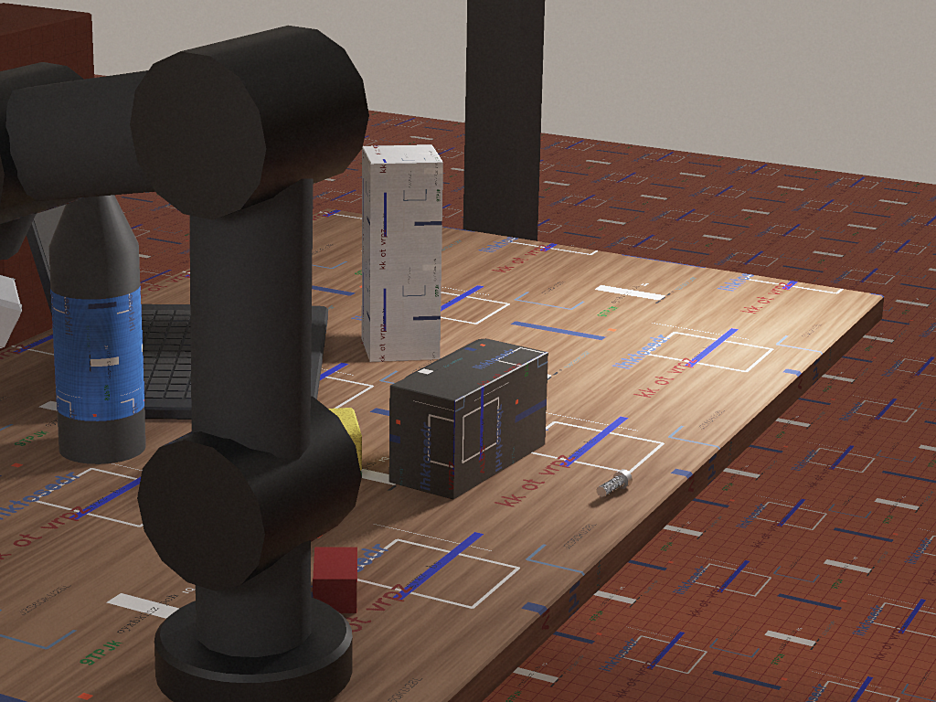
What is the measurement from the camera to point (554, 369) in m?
2.01

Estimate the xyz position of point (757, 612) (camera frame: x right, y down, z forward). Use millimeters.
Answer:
(474, 429, 3316)

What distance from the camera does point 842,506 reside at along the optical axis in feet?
12.26

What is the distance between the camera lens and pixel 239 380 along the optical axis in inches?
50.72

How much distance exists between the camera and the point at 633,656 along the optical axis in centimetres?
316.3

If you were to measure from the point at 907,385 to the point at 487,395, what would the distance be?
2.82 metres

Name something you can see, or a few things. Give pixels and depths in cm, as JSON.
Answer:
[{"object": "bolt", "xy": [615, 483], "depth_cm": 171.2}, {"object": "block", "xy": [336, 578], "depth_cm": 148.7}]

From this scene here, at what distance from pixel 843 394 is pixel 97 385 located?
2807 millimetres

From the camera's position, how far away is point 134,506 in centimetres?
167.2

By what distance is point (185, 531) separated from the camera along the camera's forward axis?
1320 mm

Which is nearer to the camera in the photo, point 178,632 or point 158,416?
point 178,632

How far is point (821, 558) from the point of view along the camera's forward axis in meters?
3.52

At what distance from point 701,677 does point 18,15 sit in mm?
2201

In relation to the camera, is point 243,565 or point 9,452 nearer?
point 243,565

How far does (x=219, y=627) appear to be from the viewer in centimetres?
135.2

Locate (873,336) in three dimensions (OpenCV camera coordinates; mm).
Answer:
(937, -33, 4678)

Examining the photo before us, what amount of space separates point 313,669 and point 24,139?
403 millimetres

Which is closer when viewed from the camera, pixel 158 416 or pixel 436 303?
pixel 158 416
